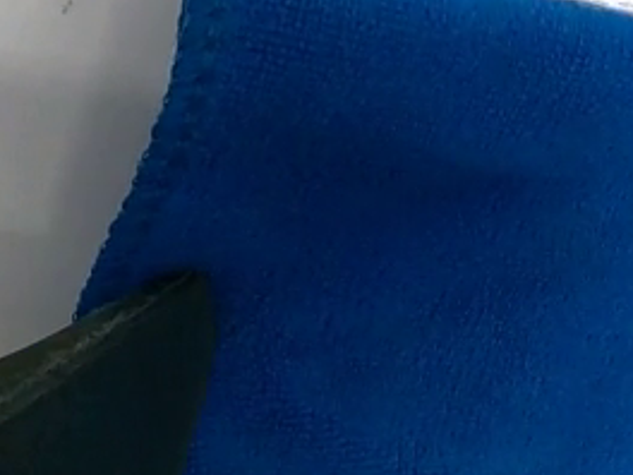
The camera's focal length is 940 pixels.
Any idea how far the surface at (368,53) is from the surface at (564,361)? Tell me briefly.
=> roughly 7.4 centimetres
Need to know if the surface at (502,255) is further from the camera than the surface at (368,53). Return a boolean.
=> True
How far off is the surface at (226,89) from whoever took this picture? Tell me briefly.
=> Roughly 13.9 centimetres.
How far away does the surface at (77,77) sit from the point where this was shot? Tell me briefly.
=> 14.2 centimetres, roughly.
